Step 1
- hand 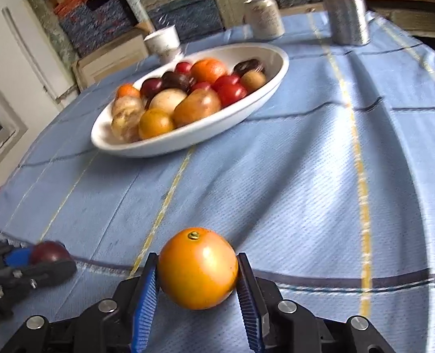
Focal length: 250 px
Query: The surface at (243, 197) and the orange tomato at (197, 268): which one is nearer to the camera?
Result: The orange tomato at (197, 268)
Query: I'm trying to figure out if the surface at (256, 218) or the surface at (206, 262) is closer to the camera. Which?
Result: The surface at (206, 262)
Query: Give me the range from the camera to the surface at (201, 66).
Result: Approx. 27.5cm
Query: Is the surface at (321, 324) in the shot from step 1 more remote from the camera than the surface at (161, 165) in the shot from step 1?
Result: No
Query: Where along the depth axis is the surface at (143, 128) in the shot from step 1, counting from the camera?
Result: Approx. 22.5cm
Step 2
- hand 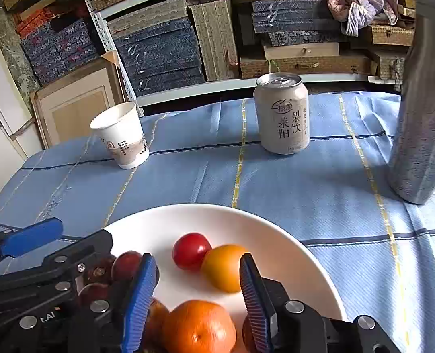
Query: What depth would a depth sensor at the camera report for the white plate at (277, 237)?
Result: Approx. 17.9cm
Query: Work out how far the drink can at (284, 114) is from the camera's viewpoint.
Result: Approx. 26.3cm
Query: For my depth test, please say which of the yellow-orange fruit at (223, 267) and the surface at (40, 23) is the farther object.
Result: The surface at (40, 23)
